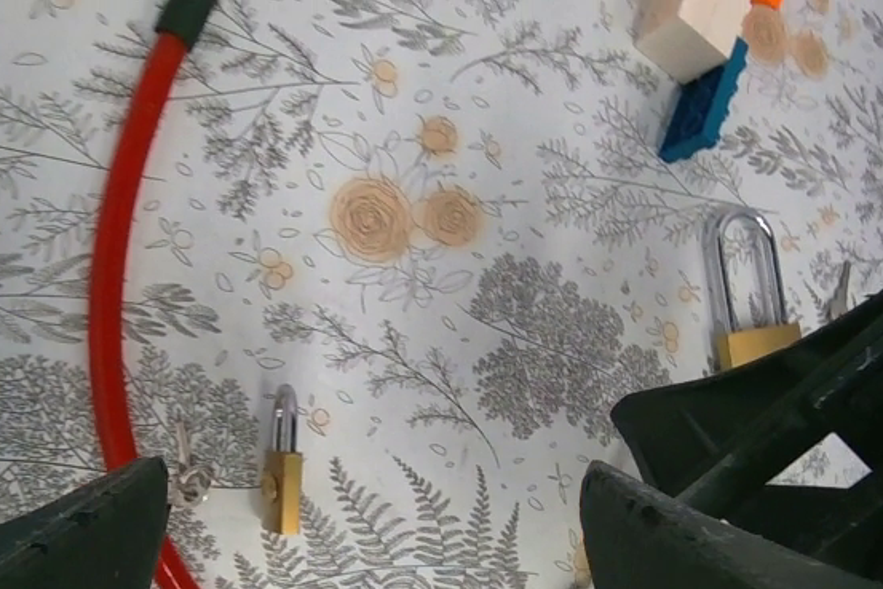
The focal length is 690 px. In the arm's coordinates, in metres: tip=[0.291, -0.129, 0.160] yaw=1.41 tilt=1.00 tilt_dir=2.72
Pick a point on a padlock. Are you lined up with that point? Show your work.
Padlock: pixel (744, 342)
Spot straight below the gripper: (240, 458)
Gap right in the image: about 0.271 m
Gap up in the image: about 0.060 m
Image right, in the arm's axes = (cos(yaw), sin(yaw)) = (cos(1.41), sin(1.41)) = (0.160, 0.987)
Image up, in the arm's axes = (-sin(yaw), cos(yaw)) = (-0.987, 0.160)
Move = gap right * image right + gap up * image up = 0.271 * (0.160, 0.987) + 0.060 * (-0.987, 0.160) = (-0.016, 0.277) m
New position = tip + move = (0.291, -0.129) + (-0.016, 0.277) = (0.275, 0.148) m
Distance to move = sqrt((-0.016)^2 + 0.277^2) = 0.277 m
Lined up (within 0.02 m)? 0.277 >= 0.02, so no
